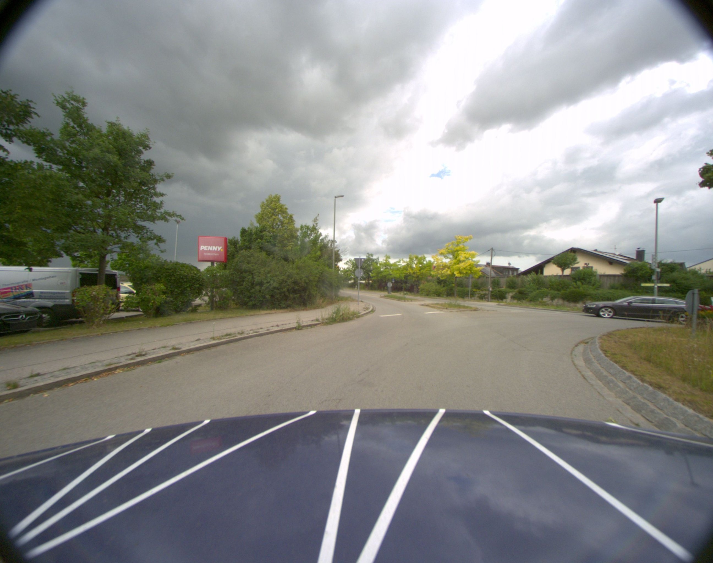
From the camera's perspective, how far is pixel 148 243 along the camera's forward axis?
9.99m

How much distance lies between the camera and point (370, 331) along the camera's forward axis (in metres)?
9.22

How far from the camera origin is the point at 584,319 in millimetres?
14644

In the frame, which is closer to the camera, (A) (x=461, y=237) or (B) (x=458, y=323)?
(B) (x=458, y=323)

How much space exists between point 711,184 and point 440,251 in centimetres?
2356

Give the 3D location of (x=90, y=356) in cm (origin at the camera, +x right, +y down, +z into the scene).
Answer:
(-548, 148, 514)

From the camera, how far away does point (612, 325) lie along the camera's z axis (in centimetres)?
1240

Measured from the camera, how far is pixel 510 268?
56.7m

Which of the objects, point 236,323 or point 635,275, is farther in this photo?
point 635,275

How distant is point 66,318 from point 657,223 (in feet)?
111

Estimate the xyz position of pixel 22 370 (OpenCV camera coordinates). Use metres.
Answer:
(-5.75, 1.48, 4.29)

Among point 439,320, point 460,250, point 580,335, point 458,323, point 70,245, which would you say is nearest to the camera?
point 70,245

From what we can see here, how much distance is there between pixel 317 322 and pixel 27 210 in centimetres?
808

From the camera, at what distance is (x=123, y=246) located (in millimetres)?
8566

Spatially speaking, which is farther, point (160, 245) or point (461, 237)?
point (461, 237)

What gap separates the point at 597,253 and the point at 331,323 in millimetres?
50229

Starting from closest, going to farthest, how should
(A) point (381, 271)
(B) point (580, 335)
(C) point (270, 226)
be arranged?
(B) point (580, 335) < (C) point (270, 226) < (A) point (381, 271)

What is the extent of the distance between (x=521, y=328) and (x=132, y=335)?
538 inches

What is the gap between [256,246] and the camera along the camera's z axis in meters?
16.3

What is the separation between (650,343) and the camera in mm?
6428

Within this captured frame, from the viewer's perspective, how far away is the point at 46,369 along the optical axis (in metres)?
4.42

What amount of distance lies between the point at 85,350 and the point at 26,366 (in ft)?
3.24

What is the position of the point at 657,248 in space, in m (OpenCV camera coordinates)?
(21.81, -2.57, 18.22)
